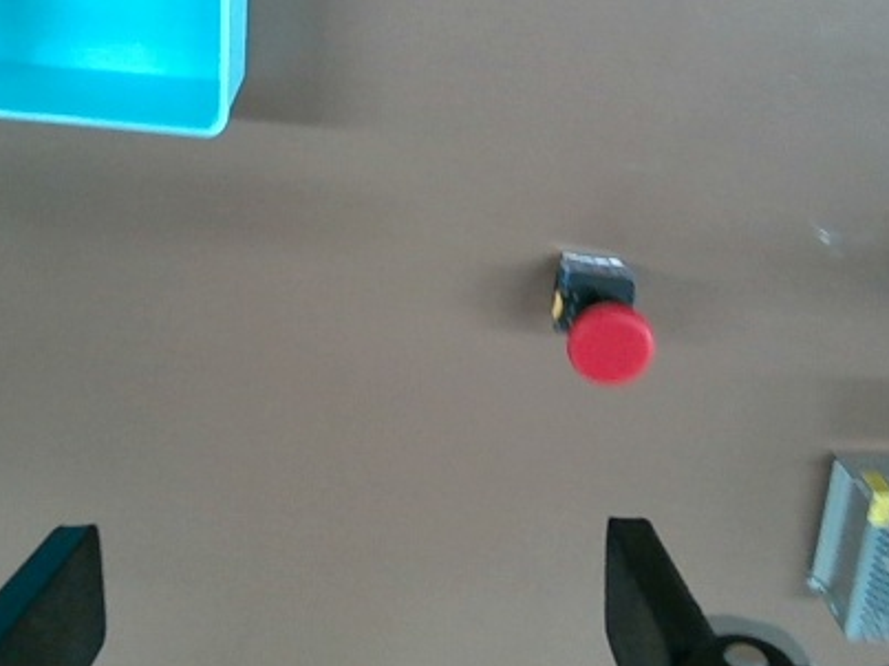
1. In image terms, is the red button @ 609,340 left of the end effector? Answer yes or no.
no
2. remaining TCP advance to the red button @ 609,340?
About 8.5 in, forward only.
